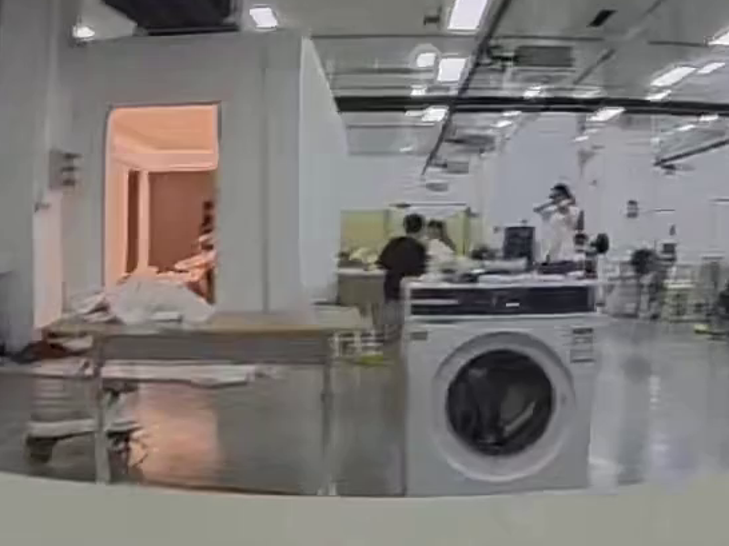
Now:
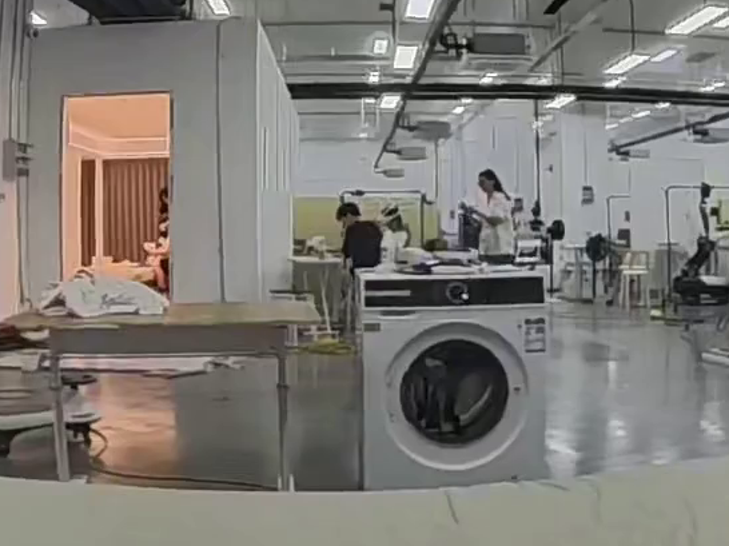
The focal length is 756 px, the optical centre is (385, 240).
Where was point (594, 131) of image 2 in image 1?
[640, 144]
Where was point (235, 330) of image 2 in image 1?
[279, 338]
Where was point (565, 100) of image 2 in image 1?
[610, 113]
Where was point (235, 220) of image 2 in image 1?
[280, 231]
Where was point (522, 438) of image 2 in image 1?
[567, 449]
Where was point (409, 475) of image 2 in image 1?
[452, 485]
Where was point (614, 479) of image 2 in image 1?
[658, 490]
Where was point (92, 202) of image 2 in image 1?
[137, 212]
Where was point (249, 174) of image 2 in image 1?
[294, 185]
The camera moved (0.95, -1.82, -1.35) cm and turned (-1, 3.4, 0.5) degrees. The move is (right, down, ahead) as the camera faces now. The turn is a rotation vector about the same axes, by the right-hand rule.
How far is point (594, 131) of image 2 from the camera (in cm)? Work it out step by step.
In image 1: (640, 144)
Lens distortion: too large to triangulate
Depth by eye ≈ 872.7 cm
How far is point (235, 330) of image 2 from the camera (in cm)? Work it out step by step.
In image 1: (279, 338)
Lens distortion: small
With the camera's turn undone = (279, 338) rotated by (1, -3.4, -0.5) degrees = (234, 327)
Shift in y = 327 − 330 = -3 px, too small to triangulate
Depth by eye ≈ 227.9 cm
